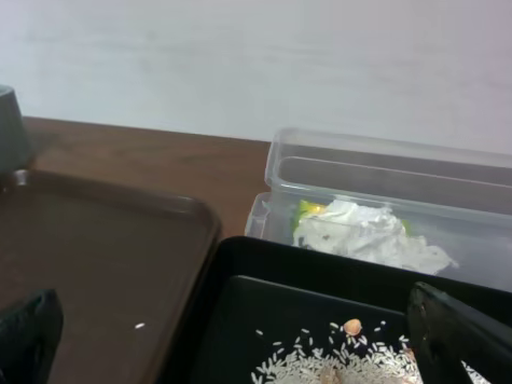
**What's the along-axis gap between the gripper tips and the black tray @ x=276, y=288? Answer in mm. A rough figure will do.**
185 millimetres along the approach axis.

**gripper to the black tray @ x=276, y=288: go left or go right?**
right

